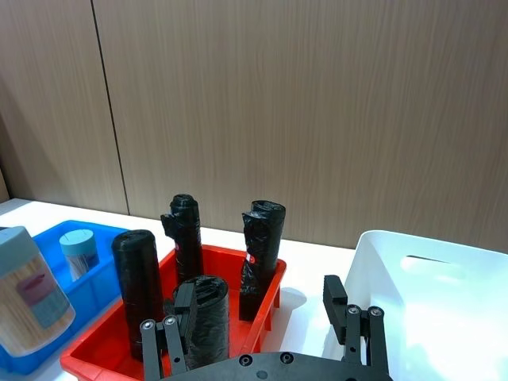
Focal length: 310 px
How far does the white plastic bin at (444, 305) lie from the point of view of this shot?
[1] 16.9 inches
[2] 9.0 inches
1

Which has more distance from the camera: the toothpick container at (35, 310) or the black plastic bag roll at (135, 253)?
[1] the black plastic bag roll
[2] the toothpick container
1

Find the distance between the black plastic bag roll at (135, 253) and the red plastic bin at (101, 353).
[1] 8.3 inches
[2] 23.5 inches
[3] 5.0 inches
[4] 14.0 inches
3

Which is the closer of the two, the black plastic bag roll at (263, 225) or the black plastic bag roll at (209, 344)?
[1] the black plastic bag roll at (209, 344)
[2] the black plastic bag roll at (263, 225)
1

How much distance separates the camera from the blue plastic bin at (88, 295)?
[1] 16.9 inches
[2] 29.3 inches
1

